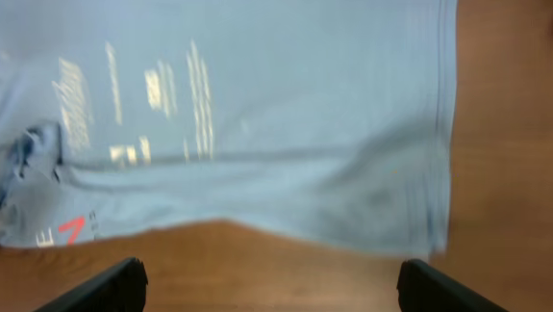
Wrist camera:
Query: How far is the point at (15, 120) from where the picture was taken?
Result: 460 mm
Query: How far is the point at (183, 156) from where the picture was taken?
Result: 371 mm
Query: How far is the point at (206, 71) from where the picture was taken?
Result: 355 mm
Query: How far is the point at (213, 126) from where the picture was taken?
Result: 356 mm
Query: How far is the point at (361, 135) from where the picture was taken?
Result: 306 mm
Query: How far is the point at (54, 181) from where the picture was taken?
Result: 442 mm
